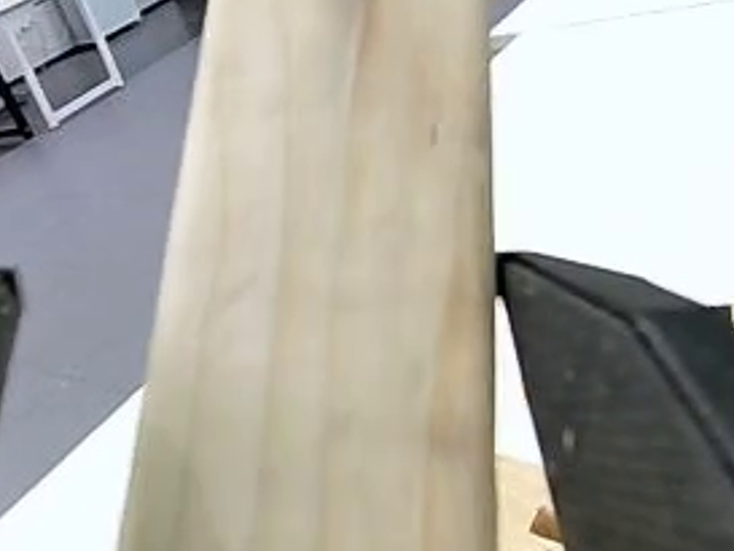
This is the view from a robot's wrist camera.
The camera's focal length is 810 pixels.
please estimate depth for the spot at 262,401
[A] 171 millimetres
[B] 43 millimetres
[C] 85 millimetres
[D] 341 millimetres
C
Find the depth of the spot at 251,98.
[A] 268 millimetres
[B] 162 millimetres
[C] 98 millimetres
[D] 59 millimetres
C
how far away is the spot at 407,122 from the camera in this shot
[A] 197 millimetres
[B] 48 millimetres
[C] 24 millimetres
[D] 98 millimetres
D
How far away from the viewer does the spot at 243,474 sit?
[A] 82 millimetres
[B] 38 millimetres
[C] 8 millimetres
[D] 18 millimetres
A
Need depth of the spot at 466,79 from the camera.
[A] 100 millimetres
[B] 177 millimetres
A
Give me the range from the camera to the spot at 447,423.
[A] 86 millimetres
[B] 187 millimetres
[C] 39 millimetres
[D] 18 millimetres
A
